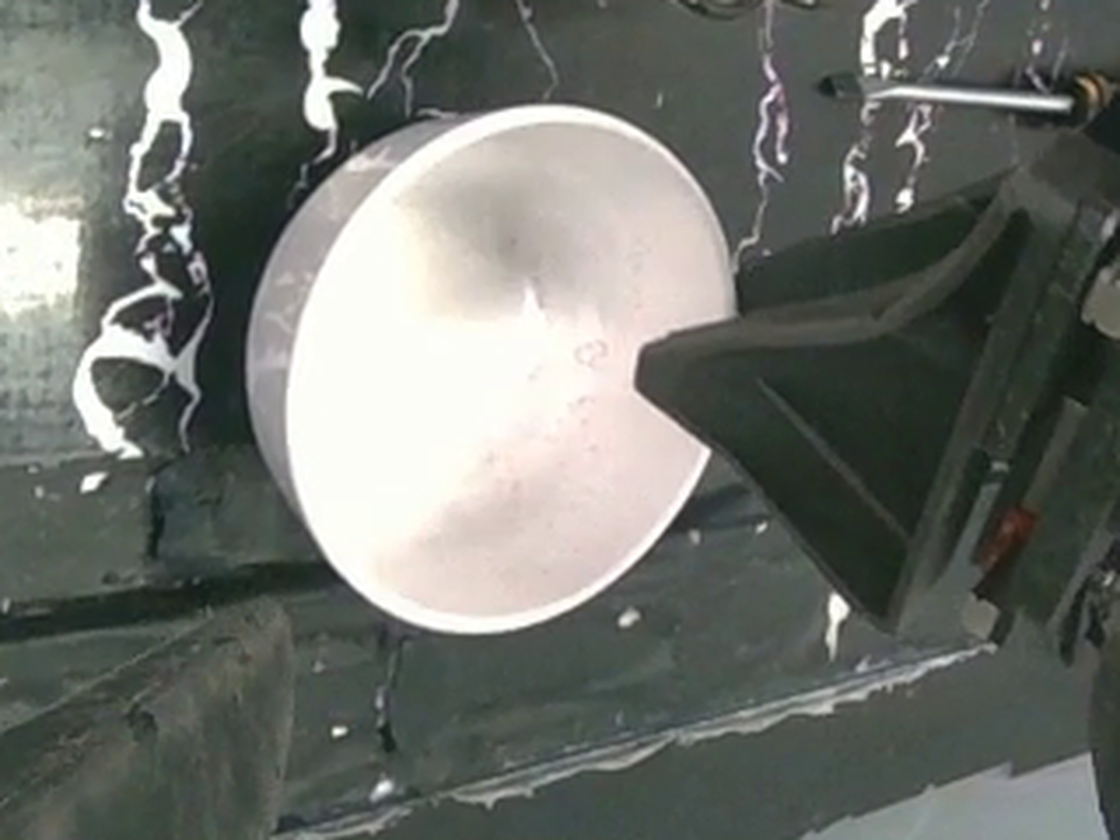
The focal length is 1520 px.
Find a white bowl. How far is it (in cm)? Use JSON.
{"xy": [502, 250], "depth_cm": 31.7}
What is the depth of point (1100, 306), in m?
0.223
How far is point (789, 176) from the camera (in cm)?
41.5
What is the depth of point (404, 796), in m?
0.393
